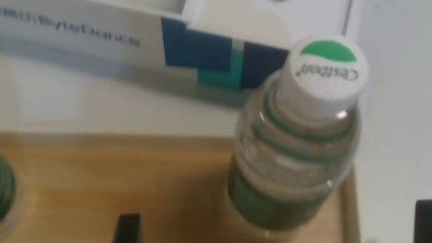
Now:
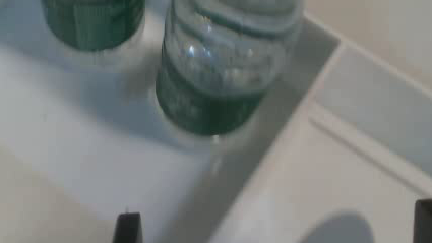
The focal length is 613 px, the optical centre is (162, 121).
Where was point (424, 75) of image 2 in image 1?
out of view
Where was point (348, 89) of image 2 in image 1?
out of view
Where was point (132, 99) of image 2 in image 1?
out of view
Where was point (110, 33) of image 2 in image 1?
out of view
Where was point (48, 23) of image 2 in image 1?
out of view
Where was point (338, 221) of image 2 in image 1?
out of view
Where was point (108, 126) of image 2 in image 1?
out of view
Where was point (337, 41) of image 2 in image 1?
out of view
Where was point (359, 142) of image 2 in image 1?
out of view
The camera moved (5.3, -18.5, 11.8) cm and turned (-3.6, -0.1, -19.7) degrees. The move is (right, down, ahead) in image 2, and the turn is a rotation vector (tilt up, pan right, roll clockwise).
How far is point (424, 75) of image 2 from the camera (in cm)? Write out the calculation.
Match in image 1: out of view, so can't triangulate
Estimated depth ≈ 41.0 cm
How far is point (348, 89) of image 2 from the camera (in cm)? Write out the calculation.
Match in image 1: out of view, so can't triangulate
Estimated depth ≈ 34.8 cm
